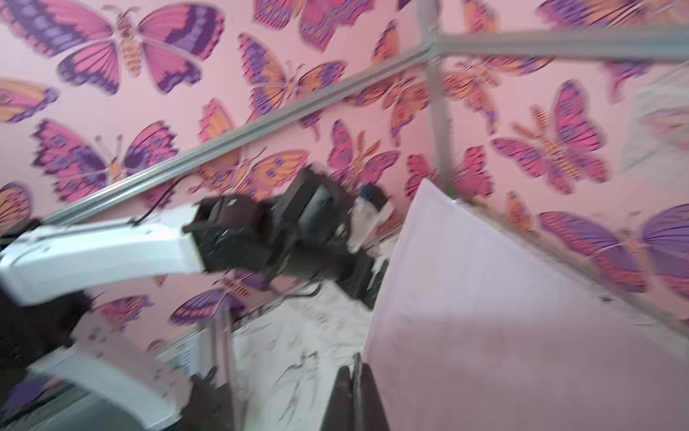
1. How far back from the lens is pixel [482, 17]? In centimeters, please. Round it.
58 centimeters
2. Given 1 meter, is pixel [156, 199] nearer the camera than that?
yes
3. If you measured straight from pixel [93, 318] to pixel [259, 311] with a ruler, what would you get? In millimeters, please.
444 millimeters
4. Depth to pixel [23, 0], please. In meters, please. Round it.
0.46 meters
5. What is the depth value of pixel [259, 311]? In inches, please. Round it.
32 inches
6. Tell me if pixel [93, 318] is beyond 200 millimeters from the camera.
yes
